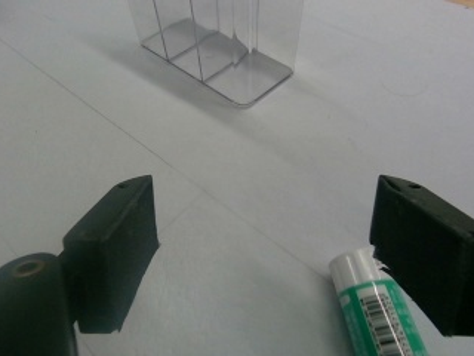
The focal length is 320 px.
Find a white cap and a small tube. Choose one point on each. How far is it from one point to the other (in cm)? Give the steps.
White cap: pixel (354, 267), depth ≈ 13.3 cm
Small tube: pixel (384, 335), depth ≈ 11.8 cm
Difference in the image plane ≈ 2.1 cm
Depth difference = 13.3 - 11.8 = 1.5 cm
Straight-line distance = sqrt(difference in the image plane^2 + depth difference^2) = sqrt(2.1^2 + 1.5^2) = 2.6 cm
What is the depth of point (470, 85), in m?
0.235
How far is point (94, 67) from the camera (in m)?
0.265
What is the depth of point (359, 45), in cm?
26.8
